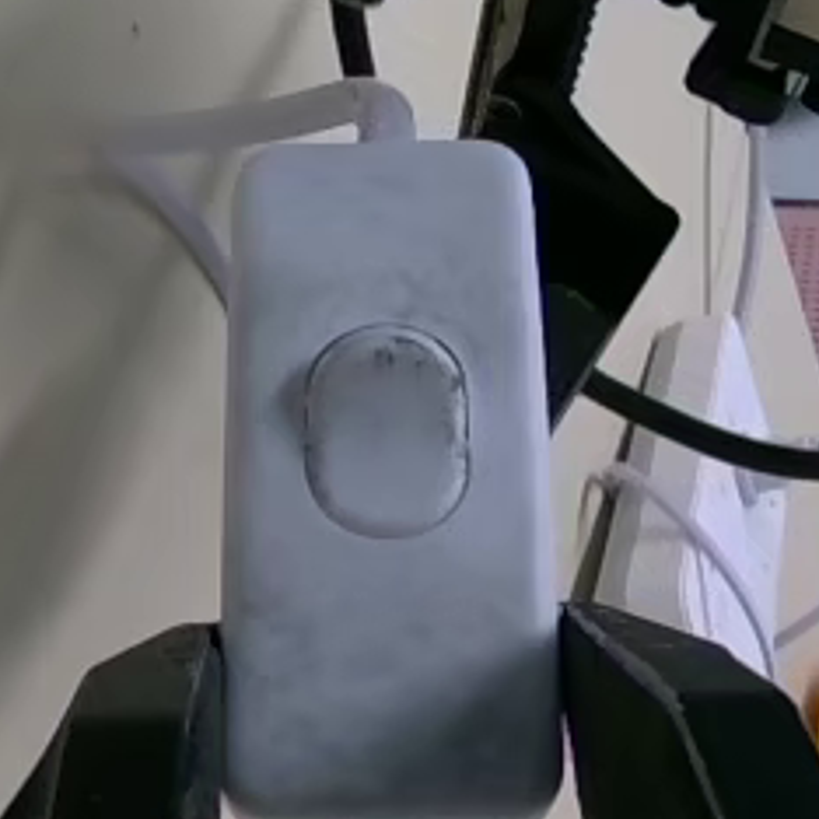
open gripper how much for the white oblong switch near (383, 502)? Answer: 1.1 cm
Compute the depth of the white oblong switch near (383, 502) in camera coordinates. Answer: 9.6 cm
